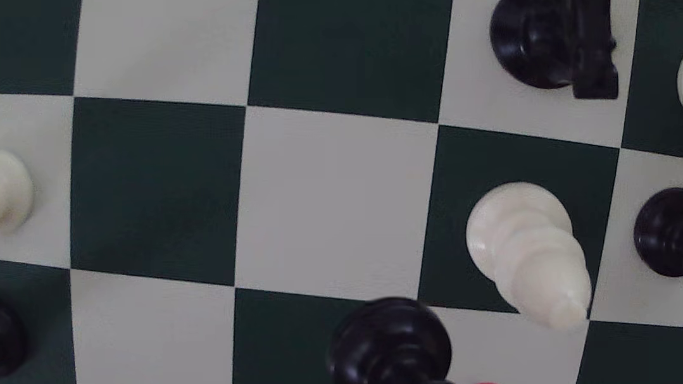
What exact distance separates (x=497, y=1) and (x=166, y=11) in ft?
0.211

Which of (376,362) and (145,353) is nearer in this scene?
(376,362)

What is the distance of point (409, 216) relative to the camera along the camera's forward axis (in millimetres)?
154

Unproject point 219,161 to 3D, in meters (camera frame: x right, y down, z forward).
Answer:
(-0.024, -0.006, 0.153)

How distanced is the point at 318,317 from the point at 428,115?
1.85 inches

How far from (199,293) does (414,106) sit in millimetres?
58

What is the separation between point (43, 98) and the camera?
0.152m

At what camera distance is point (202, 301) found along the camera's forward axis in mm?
160

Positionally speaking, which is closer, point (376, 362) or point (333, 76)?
point (376, 362)

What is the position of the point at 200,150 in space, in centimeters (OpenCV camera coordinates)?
(-2.8, -0.8, 15.3)

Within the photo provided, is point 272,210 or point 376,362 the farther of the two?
point 272,210

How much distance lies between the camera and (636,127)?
14.8cm

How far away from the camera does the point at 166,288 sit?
0.160 metres

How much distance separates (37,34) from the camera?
0.487 feet

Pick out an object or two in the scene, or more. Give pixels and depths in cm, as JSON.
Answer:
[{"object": "black pawn", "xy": [405, 368], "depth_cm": 10.7}, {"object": "black knight", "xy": [553, 34], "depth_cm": 12.4}]

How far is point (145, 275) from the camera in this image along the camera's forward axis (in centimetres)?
16.0

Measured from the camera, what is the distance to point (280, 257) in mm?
157

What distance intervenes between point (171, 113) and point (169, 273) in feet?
0.110
